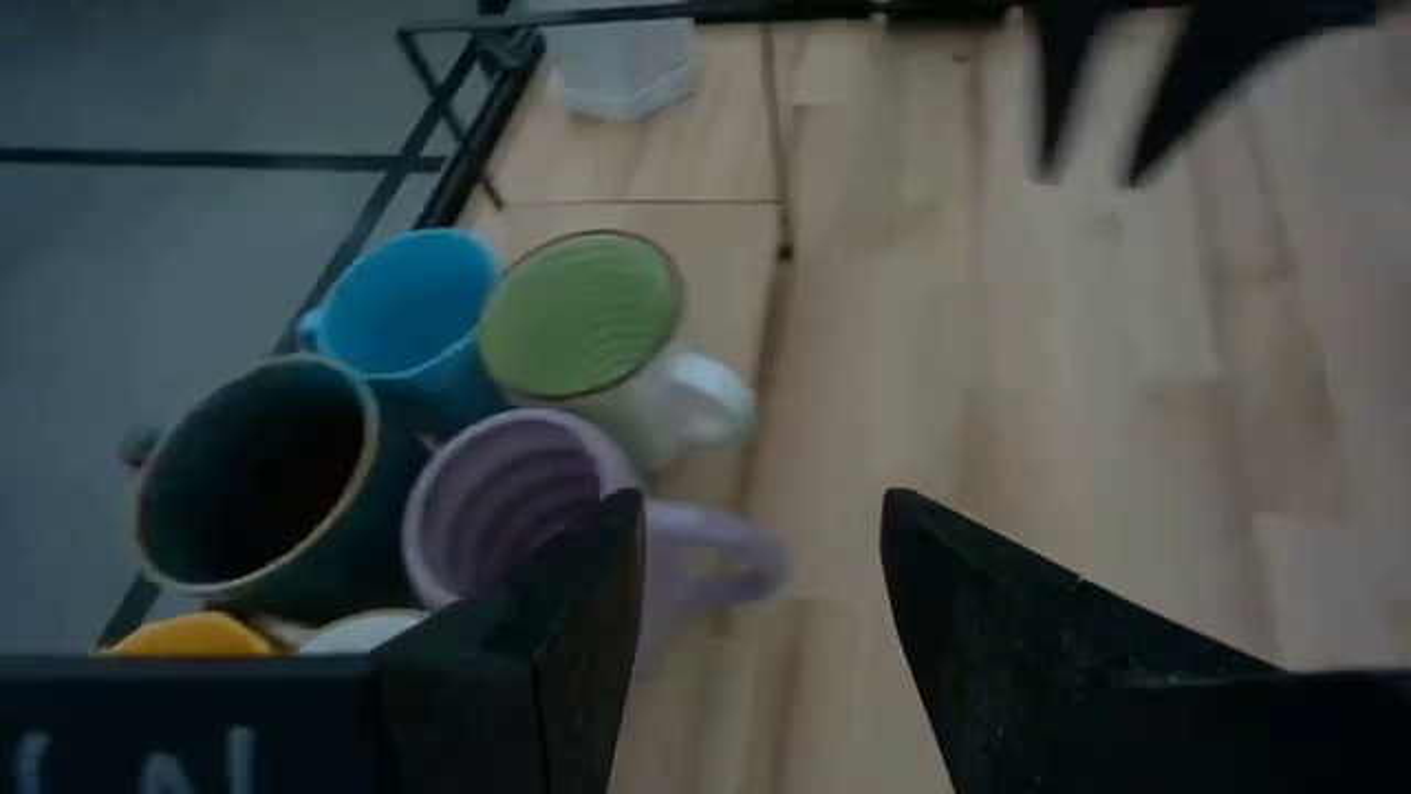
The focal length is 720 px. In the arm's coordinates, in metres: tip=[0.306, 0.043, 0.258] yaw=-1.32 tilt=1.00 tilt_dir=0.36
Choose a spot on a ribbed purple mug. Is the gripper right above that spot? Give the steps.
Ribbed purple mug: at (532, 464)
Where the gripper would land: below the image
Error right in the image ≈ -0.104 m
Error up in the image ≈ 0.102 m
Image right, in the arm's axes = (cos(yaw), sin(yaw)) = (cos(-1.32), sin(-1.32)) = (0.248, -0.969)
Image up, in the arm's axes = (-sin(yaw), cos(yaw)) = (0.969, 0.248)
Move = error right × image right + error up × image up = -0.104 × (0.248, -0.969) + 0.102 × (0.969, 0.248) = (0.073, 0.126) m
Target = tip + move = (0.306, 0.043) + (0.073, 0.126) = (0.379, 0.169) m
Length of the move = √(0.073² + 0.126²) = 0.146 m
Lined up (within 0.02 m)? 0.146 ≥ 0.02, so no
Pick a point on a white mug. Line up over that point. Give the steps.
White mug: at (589, 356)
Where the gripper would land: below the image
Error right in the image ≈ -0.087 m
Error up in the image ≈ 0.157 m
Image right, in the arm's axes = (cos(yaw), sin(yaw)) = (cos(-1.32), sin(-1.32)) = (0.248, -0.969)
Image up, in the arm's axes = (-sin(yaw), cos(yaw)) = (0.969, 0.248)
Move = error right × image right + error up × image up = -0.087 × (0.248, -0.969) + 0.157 × (0.969, 0.248) = (0.131, 0.123) m
Target = tip + move = (0.306, 0.043) + (0.131, 0.123) = (0.437, 0.166) m
Length of the move = √(0.131² + 0.123²) = 0.180 m
Lined up already (within 0.02 m)? 0.180 ≥ 0.02, so no
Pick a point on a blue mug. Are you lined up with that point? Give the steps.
Blue mug: at (393, 320)
Where the gripper would land: below the image
Error right in the image ≈ -0.194 m
Error up in the image ≈ 0.197 m
Image right, in the arm's axes = (cos(yaw), sin(yaw)) = (cos(-1.32), sin(-1.32)) = (0.248, -0.969)
Image up, in the arm's axes = (-sin(yaw), cos(yaw)) = (0.969, 0.248)
Move = error right × image right + error up × image up = -0.194 × (0.248, -0.969) + 0.197 × (0.969, 0.248) = (0.143, 0.237) m
Target = tip + move = (0.306, 0.043) + (0.143, 0.237) = (0.449, 0.280) m
Length of the move = √(0.143² + 0.237²) = 0.277 m
Lined up (within 0.02 m)? 0.277 ≥ 0.02, so no
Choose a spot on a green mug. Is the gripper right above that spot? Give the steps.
Green mug: at (281, 470)
Where the gripper would land: below the image
Error right in the image ≈ -0.228 m
Error up in the image ≈ 0.115 m
Image right, in the arm's axes = (cos(yaw), sin(yaw)) = (cos(-1.32), sin(-1.32)) = (0.248, -0.969)
Image up, in the arm's axes = (-sin(yaw), cos(yaw)) = (0.969, 0.248)
Move = error right × image right + error up × image up = -0.228 × (0.248, -0.969) + 0.115 × (0.969, 0.248) = (0.055, 0.249) m
Target = tip + move = (0.306, 0.043) + (0.055, 0.249) = (0.361, 0.292) m
Length of the move = √(0.055² + 0.249²) = 0.255 m
Lined up (within 0.02 m)? 0.255 ≥ 0.02, so no
